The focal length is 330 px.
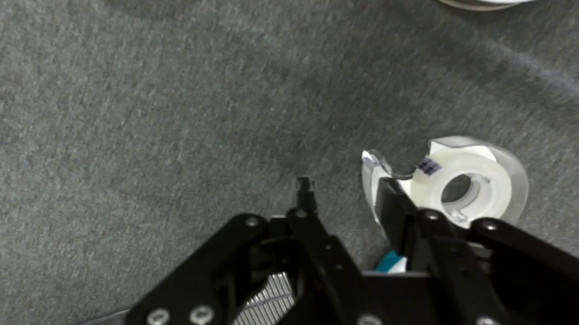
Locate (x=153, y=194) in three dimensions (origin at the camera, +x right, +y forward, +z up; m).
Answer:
(-0.077, 0.187, -0.017)

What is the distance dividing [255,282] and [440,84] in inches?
5.18

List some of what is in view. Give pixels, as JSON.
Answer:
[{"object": "clear cello tape", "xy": [461, 189]}]

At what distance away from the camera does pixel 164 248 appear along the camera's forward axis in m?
0.20

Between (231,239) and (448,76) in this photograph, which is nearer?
(231,239)

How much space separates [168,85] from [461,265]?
14.9 cm

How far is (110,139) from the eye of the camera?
177mm

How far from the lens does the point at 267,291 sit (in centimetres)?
20.1

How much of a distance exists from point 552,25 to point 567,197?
95 millimetres

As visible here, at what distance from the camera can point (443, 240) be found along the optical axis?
10.3 cm

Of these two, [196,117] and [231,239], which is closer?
[231,239]

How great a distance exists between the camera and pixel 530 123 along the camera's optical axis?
175 millimetres

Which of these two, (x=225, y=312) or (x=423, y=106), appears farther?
(x=423, y=106)

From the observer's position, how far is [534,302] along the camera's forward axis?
10.4 centimetres

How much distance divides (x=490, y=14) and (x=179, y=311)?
7.12 inches

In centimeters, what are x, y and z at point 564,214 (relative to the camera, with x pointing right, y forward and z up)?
(15.8, 19.1, -2.9)

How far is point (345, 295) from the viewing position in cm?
7.6

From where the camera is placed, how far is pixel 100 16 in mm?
159
